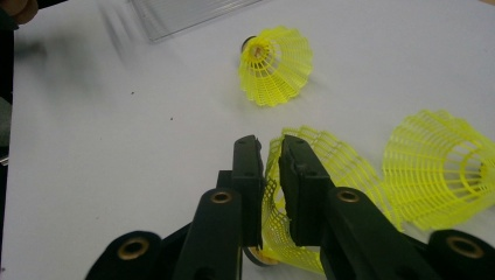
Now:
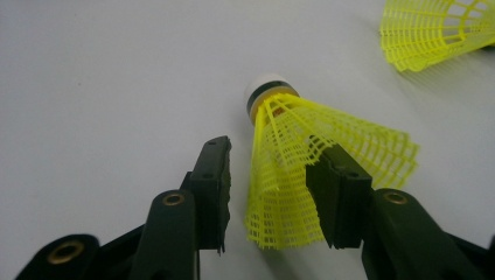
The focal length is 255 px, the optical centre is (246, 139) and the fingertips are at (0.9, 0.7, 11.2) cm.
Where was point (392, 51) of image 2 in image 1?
[396, 192]
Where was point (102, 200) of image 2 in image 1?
out of view
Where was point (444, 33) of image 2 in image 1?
[445, 176]
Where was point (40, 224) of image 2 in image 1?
out of view
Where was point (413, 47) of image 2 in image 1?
[417, 189]
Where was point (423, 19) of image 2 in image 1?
[423, 161]
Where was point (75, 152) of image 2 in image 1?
out of view
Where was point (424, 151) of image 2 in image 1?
out of view
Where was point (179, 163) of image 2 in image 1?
out of view
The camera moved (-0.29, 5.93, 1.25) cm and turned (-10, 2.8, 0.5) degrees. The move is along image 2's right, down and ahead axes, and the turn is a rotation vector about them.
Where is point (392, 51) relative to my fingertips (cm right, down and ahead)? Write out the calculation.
In image 1: (396, 192)
Lens distortion: small
Corrected for the turn = (396, 192) rotated by (10, -2.8, -0.5) degrees = (377, 145)
Disparity in y = 145 - 51 = 94 px
Pixels from centre = 145 - 139 = 6 px
Depth = (focal length * move down - pixels from centre * move ahead) / disparity = (255 * 5.93 - 6 * 1.25) / 94 = (1512.15 - 7.5) / 94 = 1504.65 / 94 = 16.0 cm
Right of the camera ~ 9.3 cm
Down from the camera ~ -5.6 cm
From the fingertips = (right, down, depth) - fingertips = (9.3, -5.6, 16.0) - (0.9, 0.7, 11.2) = (8.4, -6.3, 4.8) cm
Between the fingers? no
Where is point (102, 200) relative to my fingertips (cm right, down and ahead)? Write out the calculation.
In image 1: out of view, so can't triangulate
Depth ~ 12.7 cm
Right of the camera = (x - centre x) * depth / focal length = (102 - 246) * 12.7 / 255 = -7.2 cm
Down from the camera = (y - centre y) * depth / focal length = (200 - 139) * 12.7 / 255 = 3.0 cm
From the fingertips = (right, down, depth) - fingertips = (-7.2, 3.0, 12.7) - (0.9, 0.7, 11.2) = (-8.1, 2.3, 1.5) cm
Between the fingers? no
